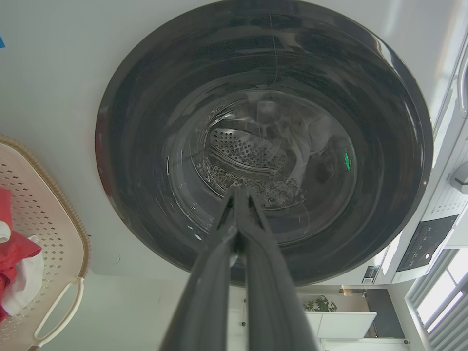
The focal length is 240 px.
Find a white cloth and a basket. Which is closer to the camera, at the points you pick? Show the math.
White cloth: at (22, 290), depth ≈ 39.3 cm
Basket: at (7, 165), depth ≈ 33.3 cm
Depths: 33.3 < 39.3
Closer: basket
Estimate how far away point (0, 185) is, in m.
0.355
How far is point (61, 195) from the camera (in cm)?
38.1
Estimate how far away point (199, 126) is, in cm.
36.5
